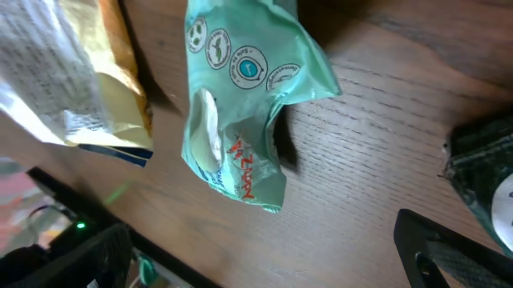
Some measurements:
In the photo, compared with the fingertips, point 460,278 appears lower.
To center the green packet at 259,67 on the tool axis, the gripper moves 0.2 centimeters right and 5.8 centimeters up.
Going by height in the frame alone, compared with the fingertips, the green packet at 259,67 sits higher.
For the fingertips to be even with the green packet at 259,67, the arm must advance 2.0 centimeters.
